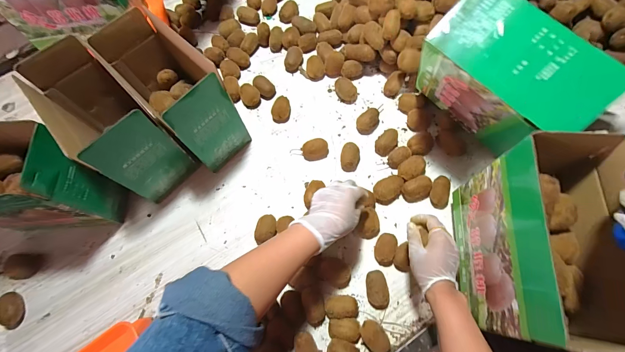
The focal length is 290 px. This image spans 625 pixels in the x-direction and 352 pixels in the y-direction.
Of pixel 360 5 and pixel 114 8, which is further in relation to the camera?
pixel 360 5

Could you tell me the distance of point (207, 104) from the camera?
505mm

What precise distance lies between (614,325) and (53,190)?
79.5 centimetres

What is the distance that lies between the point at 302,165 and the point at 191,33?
508 mm

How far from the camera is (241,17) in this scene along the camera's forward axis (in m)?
0.792

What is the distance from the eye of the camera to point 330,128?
685mm

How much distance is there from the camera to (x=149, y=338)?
0.866 feet

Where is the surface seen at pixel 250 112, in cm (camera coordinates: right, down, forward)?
(-15.4, -15.8, 71.0)

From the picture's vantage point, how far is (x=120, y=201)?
58.4cm

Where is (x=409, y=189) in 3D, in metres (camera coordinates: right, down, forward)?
(0.201, 0.027, 0.593)

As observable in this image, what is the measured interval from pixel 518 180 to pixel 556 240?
0.363 feet

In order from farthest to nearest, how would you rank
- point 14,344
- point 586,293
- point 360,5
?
point 360,5 → point 14,344 → point 586,293

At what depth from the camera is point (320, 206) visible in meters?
0.461

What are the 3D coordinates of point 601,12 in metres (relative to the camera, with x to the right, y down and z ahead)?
(0.673, -0.380, 0.666)

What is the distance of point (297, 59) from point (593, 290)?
0.706 m

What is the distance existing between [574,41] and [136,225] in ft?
2.627

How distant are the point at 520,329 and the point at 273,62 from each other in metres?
0.732

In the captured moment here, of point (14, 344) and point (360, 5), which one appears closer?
point (14, 344)

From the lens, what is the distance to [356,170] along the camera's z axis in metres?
0.643

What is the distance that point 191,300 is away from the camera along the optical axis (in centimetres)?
29.3

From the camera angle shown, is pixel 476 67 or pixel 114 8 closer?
pixel 476 67

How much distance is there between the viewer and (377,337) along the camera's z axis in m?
0.485

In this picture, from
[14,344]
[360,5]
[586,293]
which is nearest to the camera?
[586,293]
